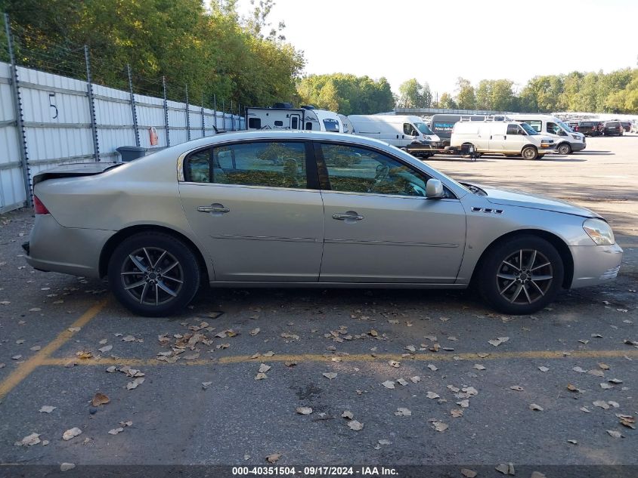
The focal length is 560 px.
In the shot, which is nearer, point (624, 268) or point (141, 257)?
point (141, 257)

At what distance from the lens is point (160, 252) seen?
16.1ft

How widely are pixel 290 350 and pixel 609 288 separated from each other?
12.8 ft

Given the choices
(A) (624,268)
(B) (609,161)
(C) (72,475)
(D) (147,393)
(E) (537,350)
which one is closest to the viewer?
(C) (72,475)

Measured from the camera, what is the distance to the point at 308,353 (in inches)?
171

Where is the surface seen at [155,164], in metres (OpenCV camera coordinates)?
(-1.46, -0.66, 4.99)

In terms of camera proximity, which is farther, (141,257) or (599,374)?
(141,257)

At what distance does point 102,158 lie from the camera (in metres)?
13.7

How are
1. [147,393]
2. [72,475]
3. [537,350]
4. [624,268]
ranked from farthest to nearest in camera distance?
[624,268] > [537,350] > [147,393] > [72,475]

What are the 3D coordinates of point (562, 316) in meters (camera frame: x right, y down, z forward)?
(2.31, 0.73, 5.29)

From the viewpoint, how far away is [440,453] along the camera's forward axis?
3059 mm

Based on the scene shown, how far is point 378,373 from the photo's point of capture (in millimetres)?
4012

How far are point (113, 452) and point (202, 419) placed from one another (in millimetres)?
549

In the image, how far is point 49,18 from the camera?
20040 millimetres

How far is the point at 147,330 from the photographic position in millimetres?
4729

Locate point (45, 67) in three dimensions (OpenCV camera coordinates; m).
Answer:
(-5.86, -3.68, 11.97)

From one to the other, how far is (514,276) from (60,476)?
13.0ft

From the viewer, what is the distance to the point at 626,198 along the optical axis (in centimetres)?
1410

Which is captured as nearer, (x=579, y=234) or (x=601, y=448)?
(x=601, y=448)

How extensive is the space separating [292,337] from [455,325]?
148 cm

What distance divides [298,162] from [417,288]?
1.63m

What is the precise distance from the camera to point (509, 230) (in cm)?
502

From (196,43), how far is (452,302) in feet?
94.0
